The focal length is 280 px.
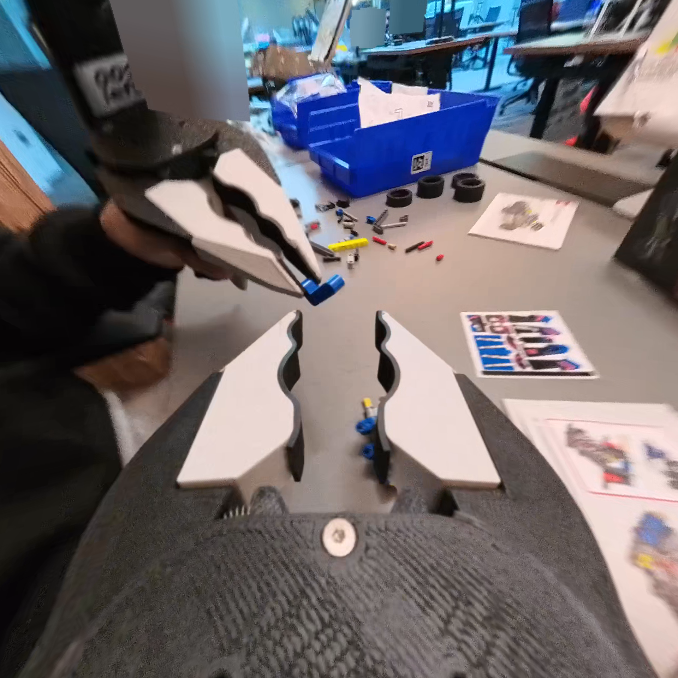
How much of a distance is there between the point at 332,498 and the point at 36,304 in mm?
304

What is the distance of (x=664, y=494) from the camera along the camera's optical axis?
0.15 metres

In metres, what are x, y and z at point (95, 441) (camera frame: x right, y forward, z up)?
(-0.214, 0.250, -0.090)

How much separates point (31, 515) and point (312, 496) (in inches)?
6.85

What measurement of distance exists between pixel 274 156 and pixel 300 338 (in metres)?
0.82

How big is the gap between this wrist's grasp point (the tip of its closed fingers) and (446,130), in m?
0.51

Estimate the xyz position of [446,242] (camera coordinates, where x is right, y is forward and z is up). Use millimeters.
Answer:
(142, 376, 127)

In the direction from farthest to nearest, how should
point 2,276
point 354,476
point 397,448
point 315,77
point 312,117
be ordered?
point 315,77 > point 312,117 > point 2,276 > point 354,476 > point 397,448

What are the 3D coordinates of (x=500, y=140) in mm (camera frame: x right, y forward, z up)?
(372, 653, 457)

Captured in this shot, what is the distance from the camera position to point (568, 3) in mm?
3777

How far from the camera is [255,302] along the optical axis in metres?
0.33

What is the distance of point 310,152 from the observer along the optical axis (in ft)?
1.93

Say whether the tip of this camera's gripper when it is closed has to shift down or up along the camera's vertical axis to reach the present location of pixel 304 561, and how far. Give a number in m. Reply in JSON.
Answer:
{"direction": "down", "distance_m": 0.051}

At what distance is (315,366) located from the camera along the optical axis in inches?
10.12

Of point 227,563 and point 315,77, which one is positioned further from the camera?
point 315,77

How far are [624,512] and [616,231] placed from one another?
0.36 m

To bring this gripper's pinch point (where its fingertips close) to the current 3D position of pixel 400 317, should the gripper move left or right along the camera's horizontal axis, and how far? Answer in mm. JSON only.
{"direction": "right", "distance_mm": 63}

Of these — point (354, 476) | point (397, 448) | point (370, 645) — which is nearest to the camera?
point (370, 645)

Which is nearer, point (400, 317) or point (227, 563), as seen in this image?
point (227, 563)

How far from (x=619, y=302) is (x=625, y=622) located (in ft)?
1.06

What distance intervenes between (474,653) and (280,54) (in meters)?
1.97

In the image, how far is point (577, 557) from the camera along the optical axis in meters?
0.05

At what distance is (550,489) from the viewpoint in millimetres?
61

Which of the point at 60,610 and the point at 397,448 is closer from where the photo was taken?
the point at 60,610

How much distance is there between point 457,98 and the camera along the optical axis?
564 mm

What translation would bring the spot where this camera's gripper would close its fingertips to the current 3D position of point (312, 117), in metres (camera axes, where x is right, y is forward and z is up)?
(-0.053, 0.415, 0.429)

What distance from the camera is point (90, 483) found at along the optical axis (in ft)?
0.70
